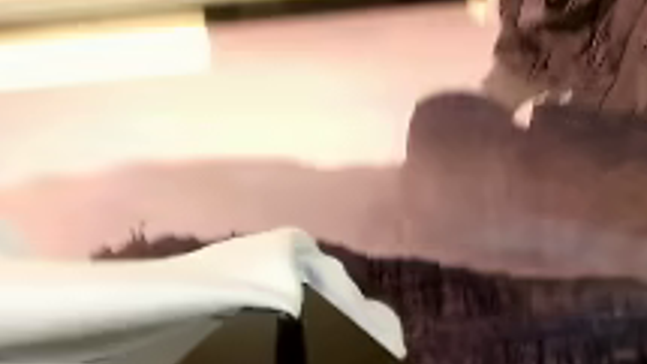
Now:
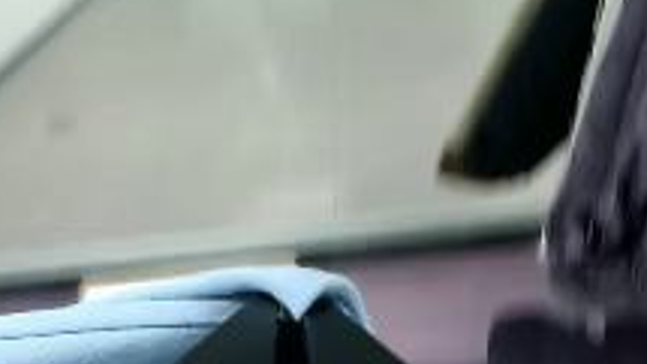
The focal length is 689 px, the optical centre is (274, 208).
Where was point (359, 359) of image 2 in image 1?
on the gripper
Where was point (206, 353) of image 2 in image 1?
on the gripper
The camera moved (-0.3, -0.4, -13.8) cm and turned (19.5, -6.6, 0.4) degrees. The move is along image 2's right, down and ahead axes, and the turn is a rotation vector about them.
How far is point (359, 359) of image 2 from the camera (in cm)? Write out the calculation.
In image 1: it moves with the camera, so can't triangulate
Estimated depth ≈ 14.9 cm
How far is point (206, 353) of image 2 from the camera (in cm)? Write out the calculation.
In image 1: it moves with the camera, so can't triangulate
Estimated depth ≈ 14.8 cm
